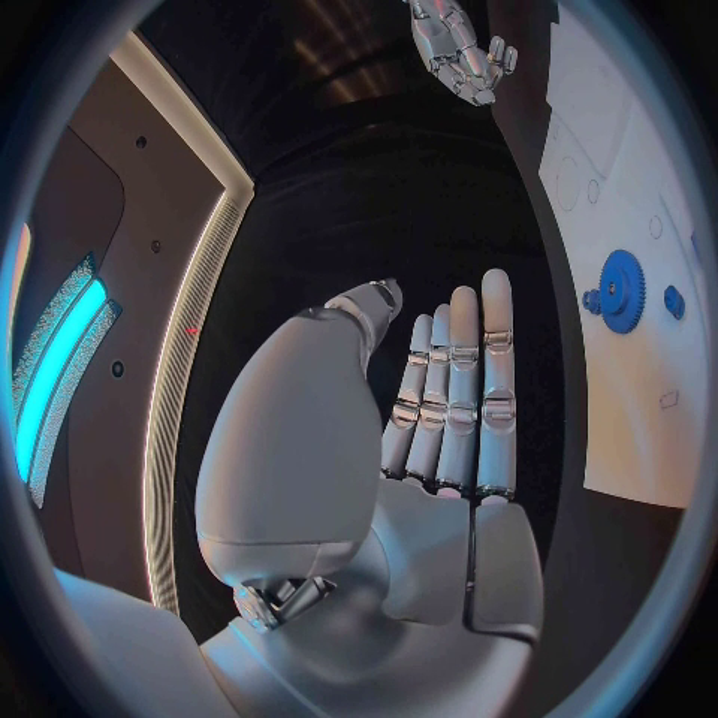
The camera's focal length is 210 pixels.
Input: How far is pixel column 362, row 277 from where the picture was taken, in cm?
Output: approximately 75.8 cm
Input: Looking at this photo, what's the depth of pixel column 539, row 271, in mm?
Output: approximately 491 mm
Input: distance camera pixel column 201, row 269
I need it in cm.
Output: approximately 120.6 cm
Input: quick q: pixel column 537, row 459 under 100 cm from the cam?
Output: yep
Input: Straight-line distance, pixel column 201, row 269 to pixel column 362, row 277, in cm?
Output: approximately 133.4 cm
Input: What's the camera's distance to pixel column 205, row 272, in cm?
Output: approximately 123.2 cm
